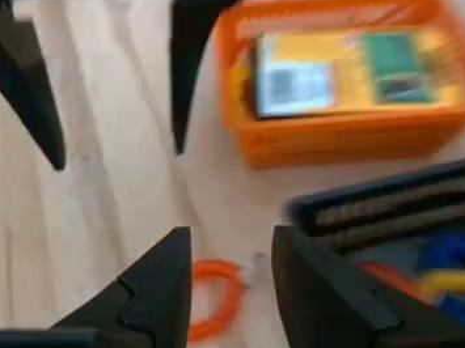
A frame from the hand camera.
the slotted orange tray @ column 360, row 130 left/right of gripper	right
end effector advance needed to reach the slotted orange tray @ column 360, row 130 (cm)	12.6
